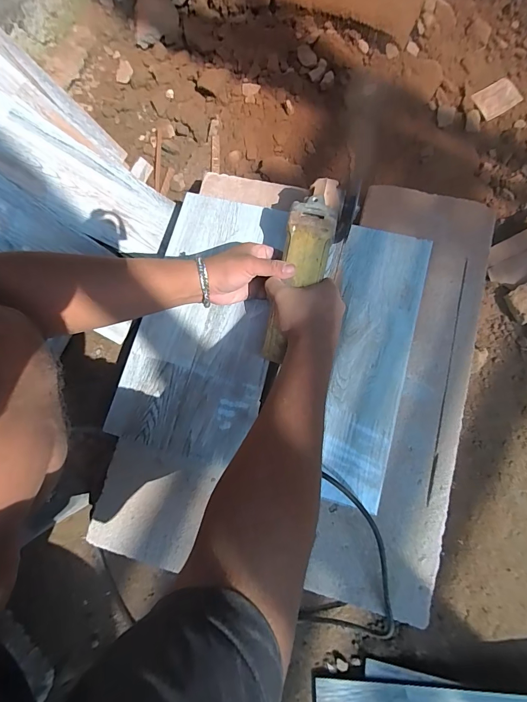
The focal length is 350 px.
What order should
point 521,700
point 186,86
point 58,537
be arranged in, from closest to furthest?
point 521,700, point 58,537, point 186,86

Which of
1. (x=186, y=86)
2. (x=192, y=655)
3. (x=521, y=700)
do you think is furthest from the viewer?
(x=186, y=86)

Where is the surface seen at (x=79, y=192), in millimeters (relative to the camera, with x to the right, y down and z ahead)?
(-291, -254, 556)

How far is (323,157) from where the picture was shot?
0.630 metres

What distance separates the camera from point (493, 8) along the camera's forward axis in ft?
2.188

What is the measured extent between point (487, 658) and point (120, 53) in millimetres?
1263

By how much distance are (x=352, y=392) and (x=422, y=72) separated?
0.640 meters

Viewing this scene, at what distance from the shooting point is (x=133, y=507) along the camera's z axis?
1.654ft

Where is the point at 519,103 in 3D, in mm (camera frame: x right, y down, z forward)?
(489, -474, 625)

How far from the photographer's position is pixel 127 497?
0.508m

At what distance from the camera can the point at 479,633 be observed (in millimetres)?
505

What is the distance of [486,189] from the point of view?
60.6cm

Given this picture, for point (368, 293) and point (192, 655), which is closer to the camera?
point (192, 655)

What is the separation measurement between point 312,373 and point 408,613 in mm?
355

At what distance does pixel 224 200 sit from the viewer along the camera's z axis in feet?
1.849

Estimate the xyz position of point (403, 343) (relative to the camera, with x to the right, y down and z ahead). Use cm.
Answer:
(19.9, -1.2, 48.4)

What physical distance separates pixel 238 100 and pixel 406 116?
1.074 feet

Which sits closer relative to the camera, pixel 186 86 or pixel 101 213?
pixel 101 213

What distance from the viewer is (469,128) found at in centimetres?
63.1

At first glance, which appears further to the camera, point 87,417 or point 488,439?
point 87,417

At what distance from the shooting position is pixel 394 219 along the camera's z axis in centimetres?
53.6

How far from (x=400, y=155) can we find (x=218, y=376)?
20.36 inches

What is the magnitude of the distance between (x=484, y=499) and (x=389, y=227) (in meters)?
0.444
